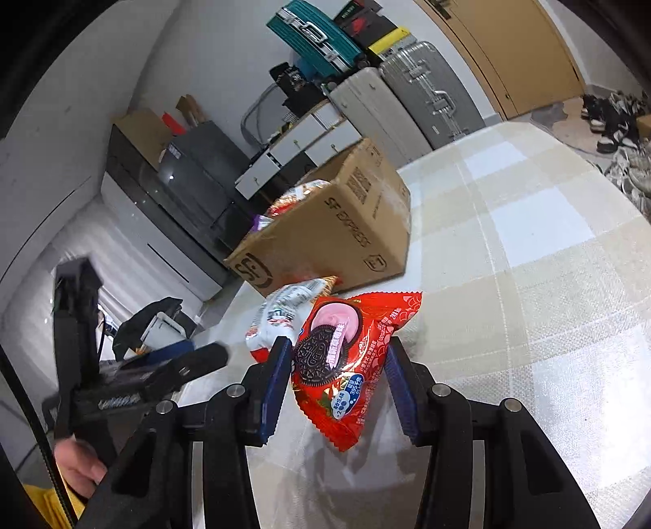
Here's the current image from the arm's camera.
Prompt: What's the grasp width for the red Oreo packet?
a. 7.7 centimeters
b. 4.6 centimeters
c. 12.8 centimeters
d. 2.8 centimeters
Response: b. 4.6 centimeters

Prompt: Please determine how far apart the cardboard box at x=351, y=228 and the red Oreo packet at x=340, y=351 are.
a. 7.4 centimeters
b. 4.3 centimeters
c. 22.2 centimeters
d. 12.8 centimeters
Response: d. 12.8 centimeters

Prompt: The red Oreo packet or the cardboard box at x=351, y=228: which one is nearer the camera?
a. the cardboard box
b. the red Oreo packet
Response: b. the red Oreo packet

